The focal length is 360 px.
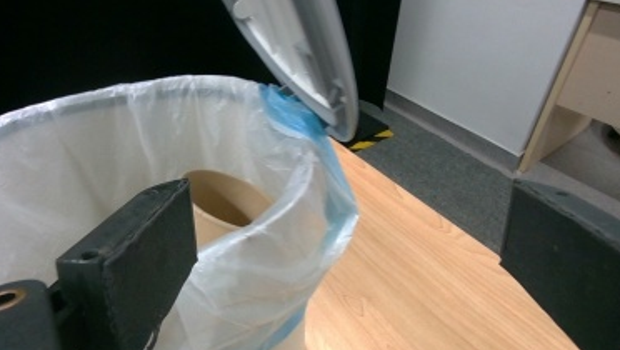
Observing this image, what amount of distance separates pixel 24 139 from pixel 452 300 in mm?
418

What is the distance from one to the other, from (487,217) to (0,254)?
1.370 meters

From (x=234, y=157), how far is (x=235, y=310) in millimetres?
151

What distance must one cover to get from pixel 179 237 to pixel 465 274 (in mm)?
417

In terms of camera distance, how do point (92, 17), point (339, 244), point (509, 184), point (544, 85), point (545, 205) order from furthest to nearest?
point (509, 184) → point (544, 85) → point (92, 17) → point (339, 244) → point (545, 205)

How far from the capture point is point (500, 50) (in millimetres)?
1365

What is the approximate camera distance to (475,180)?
146.1cm

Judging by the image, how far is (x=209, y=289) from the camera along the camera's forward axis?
0.507 ft

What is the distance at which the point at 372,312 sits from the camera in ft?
1.284

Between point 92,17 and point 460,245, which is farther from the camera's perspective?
point 92,17

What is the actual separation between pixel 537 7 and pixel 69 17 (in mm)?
1434

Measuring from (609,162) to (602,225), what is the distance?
192.2 centimetres

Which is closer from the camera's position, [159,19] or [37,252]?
[37,252]

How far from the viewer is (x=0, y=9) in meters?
0.833

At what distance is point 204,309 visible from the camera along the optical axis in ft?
0.515

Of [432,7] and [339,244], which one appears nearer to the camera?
[339,244]

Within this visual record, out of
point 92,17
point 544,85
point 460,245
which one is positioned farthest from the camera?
point 544,85

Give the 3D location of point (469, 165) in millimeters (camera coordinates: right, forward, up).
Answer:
(683, 1537, 40)

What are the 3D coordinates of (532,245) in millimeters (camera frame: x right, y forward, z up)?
(51, 82, -16)

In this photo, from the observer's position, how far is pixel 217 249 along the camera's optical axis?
0.155m

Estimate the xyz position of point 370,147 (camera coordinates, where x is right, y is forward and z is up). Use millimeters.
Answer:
(279, 1655, 126)

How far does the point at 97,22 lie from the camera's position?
99.2cm

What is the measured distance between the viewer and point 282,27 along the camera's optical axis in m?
0.203
